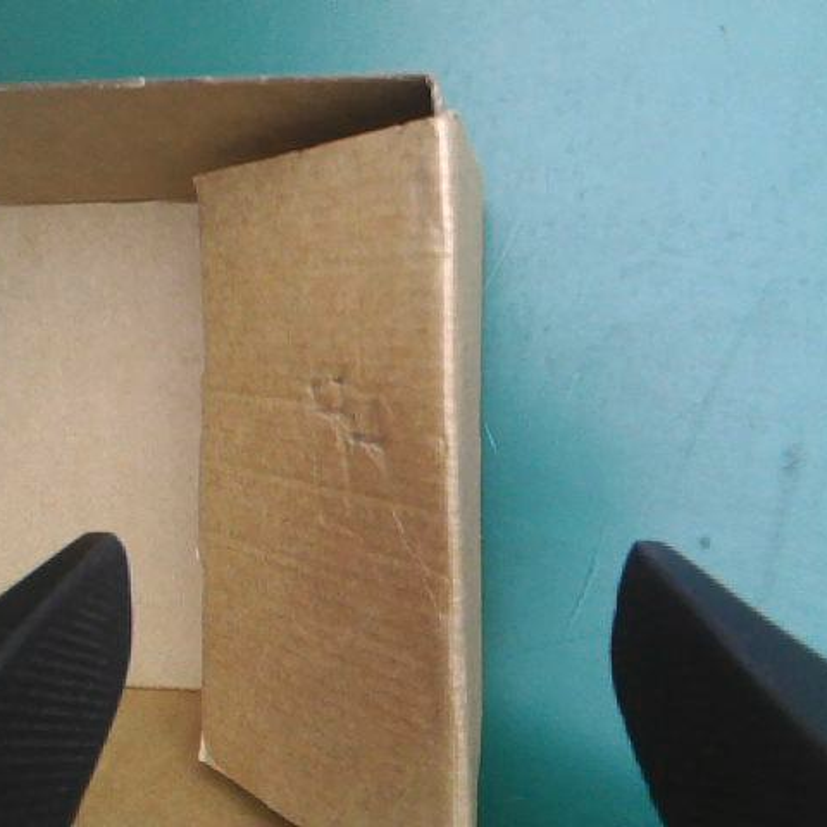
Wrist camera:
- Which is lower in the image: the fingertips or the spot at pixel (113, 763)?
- The spot at pixel (113, 763)
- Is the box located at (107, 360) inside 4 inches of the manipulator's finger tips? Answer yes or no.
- No
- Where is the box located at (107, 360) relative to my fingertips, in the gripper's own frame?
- Left: 3.7 inches; down: 1.2 inches; forward: 7.2 inches
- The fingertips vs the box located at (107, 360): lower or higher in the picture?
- Lower
